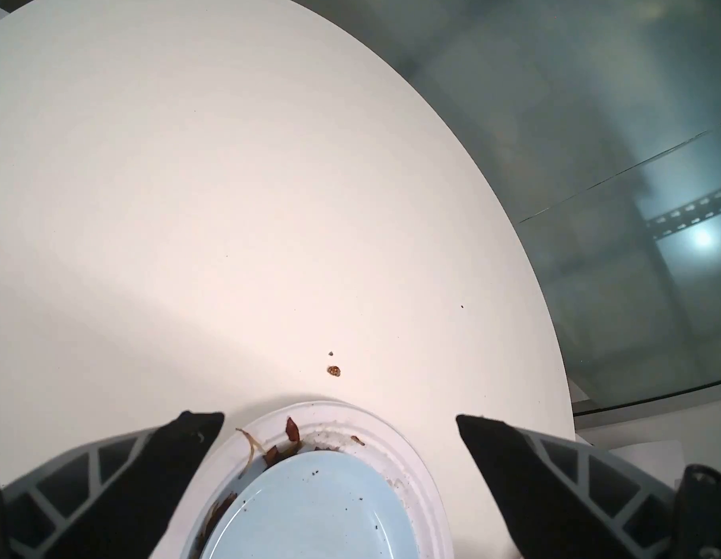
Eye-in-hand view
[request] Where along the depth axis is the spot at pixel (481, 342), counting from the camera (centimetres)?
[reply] The camera is 51.1 centimetres from the spot at pixel (481, 342).
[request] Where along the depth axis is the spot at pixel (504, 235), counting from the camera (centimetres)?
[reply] The camera is 72.7 centimetres from the spot at pixel (504, 235).
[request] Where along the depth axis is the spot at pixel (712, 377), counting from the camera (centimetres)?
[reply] The camera is 135.2 centimetres from the spot at pixel (712, 377).
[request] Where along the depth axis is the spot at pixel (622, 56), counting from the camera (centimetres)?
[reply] The camera is 66.4 centimetres from the spot at pixel (622, 56).
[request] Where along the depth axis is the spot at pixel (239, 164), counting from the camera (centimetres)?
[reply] The camera is 32.6 centimetres from the spot at pixel (239, 164).
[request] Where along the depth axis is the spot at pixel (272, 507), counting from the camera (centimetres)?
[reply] The camera is 22.3 centimetres from the spot at pixel (272, 507).
